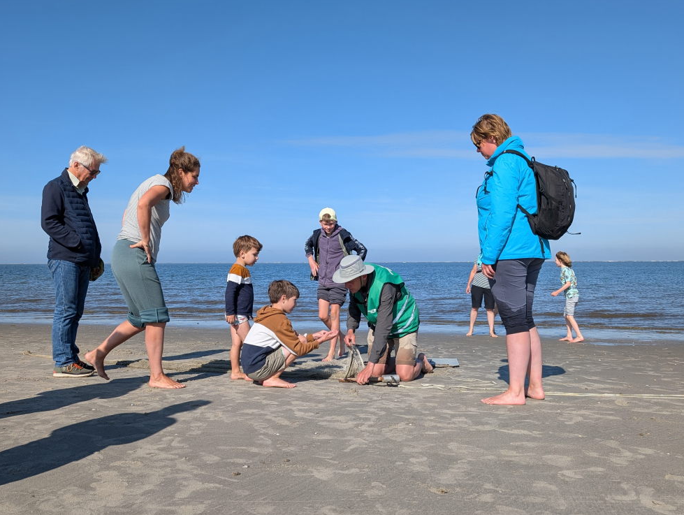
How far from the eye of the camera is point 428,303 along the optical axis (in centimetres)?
2220

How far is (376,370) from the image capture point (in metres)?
5.97

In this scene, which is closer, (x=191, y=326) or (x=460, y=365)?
(x=460, y=365)

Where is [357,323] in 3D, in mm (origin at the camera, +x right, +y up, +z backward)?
(158, -690, -6241)

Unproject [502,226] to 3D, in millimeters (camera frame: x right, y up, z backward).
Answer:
(1259, 242, -4794)

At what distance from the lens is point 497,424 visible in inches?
165

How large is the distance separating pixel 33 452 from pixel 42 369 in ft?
11.5

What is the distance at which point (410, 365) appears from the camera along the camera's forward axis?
611 cm

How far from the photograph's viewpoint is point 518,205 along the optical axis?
4851 millimetres

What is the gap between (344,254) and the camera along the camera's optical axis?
7830 mm

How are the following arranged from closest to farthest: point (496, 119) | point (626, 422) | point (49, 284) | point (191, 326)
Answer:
point (626, 422) < point (496, 119) < point (191, 326) < point (49, 284)

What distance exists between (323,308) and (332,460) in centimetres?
459

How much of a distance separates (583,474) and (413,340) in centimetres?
312

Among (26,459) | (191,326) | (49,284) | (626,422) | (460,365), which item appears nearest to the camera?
(26,459)

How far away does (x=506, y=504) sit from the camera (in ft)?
8.87

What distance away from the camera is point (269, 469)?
320cm

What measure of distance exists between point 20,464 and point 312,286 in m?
36.4

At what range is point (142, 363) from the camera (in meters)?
7.10

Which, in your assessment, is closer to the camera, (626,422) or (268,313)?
(626,422)

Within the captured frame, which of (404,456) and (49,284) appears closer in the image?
(404,456)

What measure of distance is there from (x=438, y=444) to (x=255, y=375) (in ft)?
8.07

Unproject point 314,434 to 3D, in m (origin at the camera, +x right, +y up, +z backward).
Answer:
(-0.18, -1.16, -3.93)

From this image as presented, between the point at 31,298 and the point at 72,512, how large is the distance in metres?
24.9
